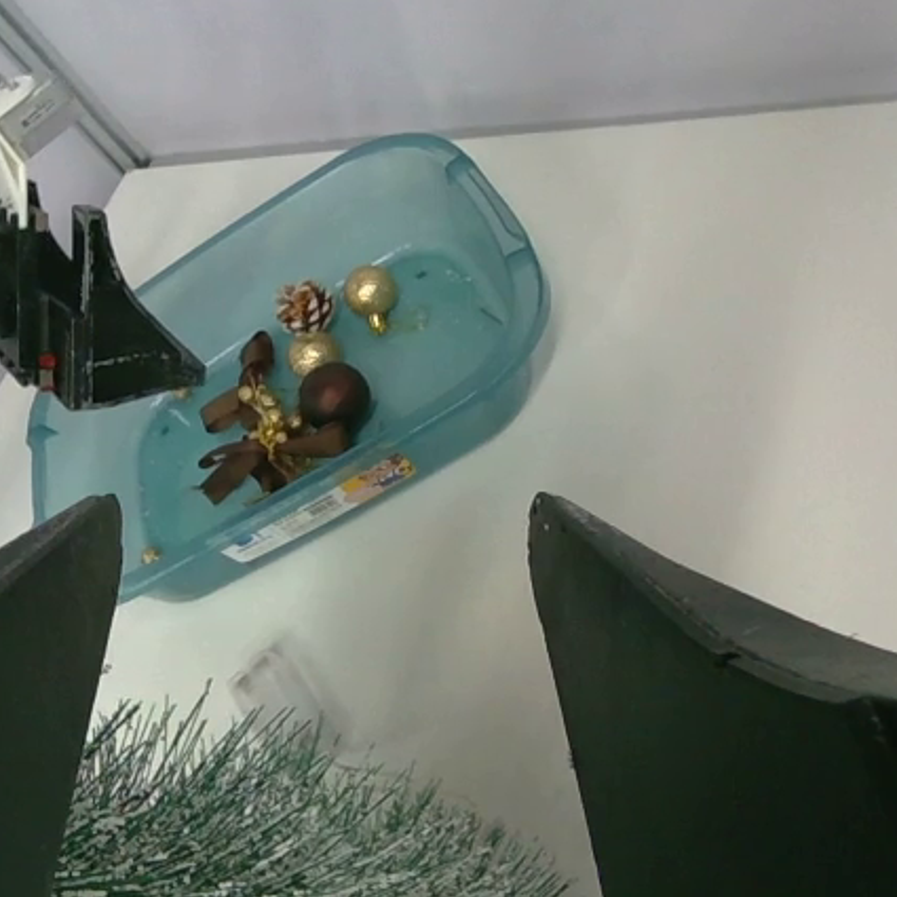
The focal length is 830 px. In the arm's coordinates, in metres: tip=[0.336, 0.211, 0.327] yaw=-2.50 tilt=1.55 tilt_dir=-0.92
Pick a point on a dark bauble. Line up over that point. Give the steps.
Dark bauble: at (334, 393)
Going straight down, the gripper lands at: (664, 831)
Offset right in the picture ~ -0.133 m
Offset up in the picture ~ 0.267 m
Picture right, in the arm's axes = (cos(yaw), sin(yaw)) = (cos(-2.50), sin(-2.50)) = (-0.801, -0.598)
Picture up, in the arm's axes = (-sin(yaw), cos(yaw)) = (0.598, -0.801)
Move = offset right * picture right + offset up * picture up = -0.133 * (-0.801, -0.598) + 0.267 * (0.598, -0.801) = (0.266, -0.134) m
New position = tip + move = (0.336, 0.211) + (0.266, -0.134) = (0.602, 0.077) m
Length of the move = sqrt(0.266**2 + (-0.134)**2) = 0.298 m
Lined up before moving (within 0.02 m)? 0.298 >= 0.02, so no
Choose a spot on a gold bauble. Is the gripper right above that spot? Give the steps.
Gold bauble: at (368, 290)
Going straight down, the gripper lands at: (664, 831)
Offset right in the picture ~ -0.107 m
Offset up in the picture ~ 0.353 m
Picture right, in the arm's axes = (cos(yaw), sin(yaw)) = (cos(-2.50), sin(-2.50)) = (-0.801, -0.598)
Picture up, in the arm's axes = (-sin(yaw), cos(yaw)) = (0.598, -0.801)
Move = offset right * picture right + offset up * picture up = -0.107 * (-0.801, -0.598) + 0.353 * (0.598, -0.801) = (0.297, -0.219) m
New position = tip + move = (0.336, 0.211) + (0.297, -0.219) = (0.633, -0.008) m
Length of the move = sqrt(0.297**2 + (-0.219)**2) = 0.369 m
Lined up (within 0.02 m)? 0.369 >= 0.02, so no
